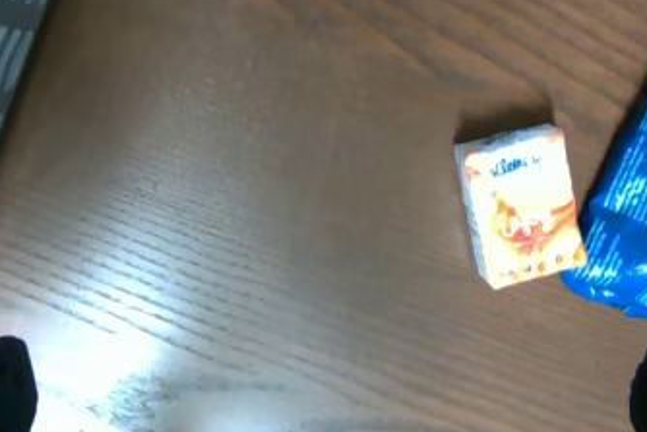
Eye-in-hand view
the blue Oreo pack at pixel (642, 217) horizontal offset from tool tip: right 16.5 centimetres
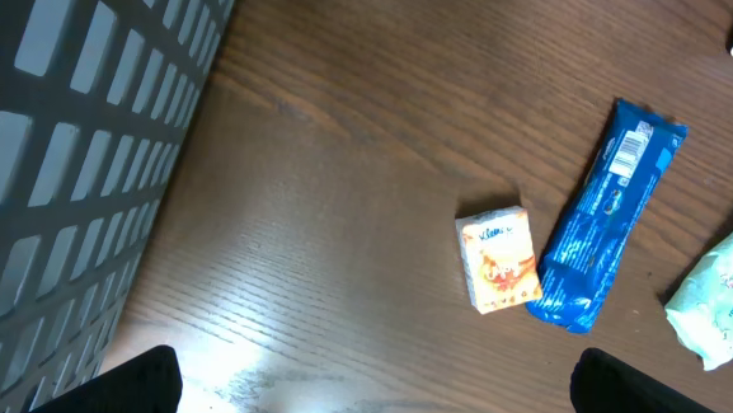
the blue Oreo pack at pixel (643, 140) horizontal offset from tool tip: right 21.1 centimetres
